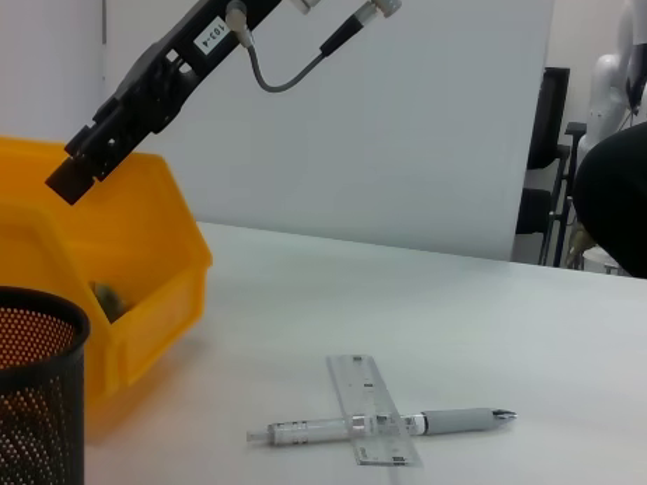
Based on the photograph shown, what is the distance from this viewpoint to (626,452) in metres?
0.459

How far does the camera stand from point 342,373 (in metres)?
0.519

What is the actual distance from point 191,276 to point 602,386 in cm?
26.2

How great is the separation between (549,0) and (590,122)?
1.661 meters

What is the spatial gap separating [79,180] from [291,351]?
171 millimetres

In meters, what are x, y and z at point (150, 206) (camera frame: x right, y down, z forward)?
(-0.104, -0.022, 0.509)

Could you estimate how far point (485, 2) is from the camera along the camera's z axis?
2.421ft

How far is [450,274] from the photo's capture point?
0.730 m

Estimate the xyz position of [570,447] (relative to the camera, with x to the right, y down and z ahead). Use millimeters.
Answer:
(130, 108, 458)

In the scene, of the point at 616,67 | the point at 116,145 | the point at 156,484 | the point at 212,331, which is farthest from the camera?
the point at 616,67

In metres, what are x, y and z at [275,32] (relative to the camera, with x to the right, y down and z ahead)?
(-0.044, -0.189, 0.778)

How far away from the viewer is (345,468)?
41.4 centimetres

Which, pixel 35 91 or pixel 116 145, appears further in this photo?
pixel 35 91

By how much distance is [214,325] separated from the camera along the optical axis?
577 millimetres

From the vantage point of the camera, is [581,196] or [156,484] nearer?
[156,484]

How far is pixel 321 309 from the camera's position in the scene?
624 mm

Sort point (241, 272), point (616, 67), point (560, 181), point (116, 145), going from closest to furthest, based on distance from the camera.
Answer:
point (116, 145), point (241, 272), point (616, 67), point (560, 181)

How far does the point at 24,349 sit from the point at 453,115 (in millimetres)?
518

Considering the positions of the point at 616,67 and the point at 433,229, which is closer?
the point at 433,229

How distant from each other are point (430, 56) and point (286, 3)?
13.6 centimetres

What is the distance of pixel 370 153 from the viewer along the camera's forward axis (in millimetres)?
788

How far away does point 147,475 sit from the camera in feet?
1.286

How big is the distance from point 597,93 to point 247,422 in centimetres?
198.8
